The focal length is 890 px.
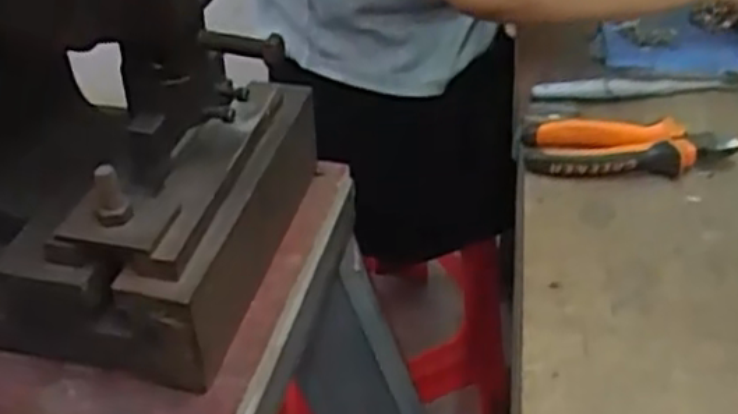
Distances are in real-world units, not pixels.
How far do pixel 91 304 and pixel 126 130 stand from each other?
0.10 m

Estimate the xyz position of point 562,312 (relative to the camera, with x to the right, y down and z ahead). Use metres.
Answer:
(0.116, 0.063, 0.532)

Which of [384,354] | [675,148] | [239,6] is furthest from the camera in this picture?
[239,6]

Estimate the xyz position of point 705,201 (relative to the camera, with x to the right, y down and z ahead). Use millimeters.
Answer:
(231, -4, 611)

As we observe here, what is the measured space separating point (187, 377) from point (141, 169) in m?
0.13

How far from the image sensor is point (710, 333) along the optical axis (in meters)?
0.52

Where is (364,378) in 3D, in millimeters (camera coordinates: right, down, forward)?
(-4, 158, 827)

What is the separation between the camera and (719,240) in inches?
22.82

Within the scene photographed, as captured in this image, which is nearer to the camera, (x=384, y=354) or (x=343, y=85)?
(x=384, y=354)

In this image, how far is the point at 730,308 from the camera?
20.96 inches

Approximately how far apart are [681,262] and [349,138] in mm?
478

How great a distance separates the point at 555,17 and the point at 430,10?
0.18 m

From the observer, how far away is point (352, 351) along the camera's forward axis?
0.81 metres

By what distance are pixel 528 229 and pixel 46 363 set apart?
0.32m

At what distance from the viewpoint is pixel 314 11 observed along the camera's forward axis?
0.89 metres

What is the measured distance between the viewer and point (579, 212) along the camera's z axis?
605mm

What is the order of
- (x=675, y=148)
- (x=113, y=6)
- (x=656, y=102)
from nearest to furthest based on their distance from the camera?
(x=113, y=6) → (x=675, y=148) → (x=656, y=102)

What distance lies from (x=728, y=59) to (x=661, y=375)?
35.8 centimetres

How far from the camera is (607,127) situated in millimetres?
649

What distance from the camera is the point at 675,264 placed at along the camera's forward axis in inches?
21.88

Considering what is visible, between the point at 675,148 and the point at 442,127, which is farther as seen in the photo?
the point at 442,127

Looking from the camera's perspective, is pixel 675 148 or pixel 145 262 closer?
pixel 145 262

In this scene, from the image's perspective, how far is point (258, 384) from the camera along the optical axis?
0.55 meters
